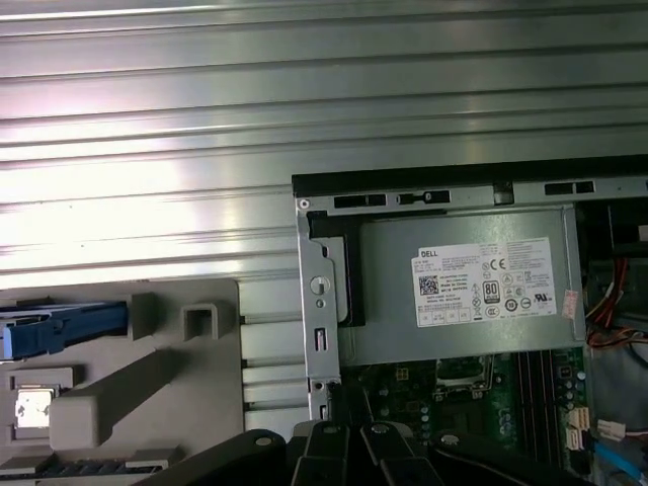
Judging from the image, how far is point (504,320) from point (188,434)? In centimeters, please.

29.3 cm.

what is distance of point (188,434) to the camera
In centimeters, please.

35.9 cm.

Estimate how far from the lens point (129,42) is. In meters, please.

0.379 m.

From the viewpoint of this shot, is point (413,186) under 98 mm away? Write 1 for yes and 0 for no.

0

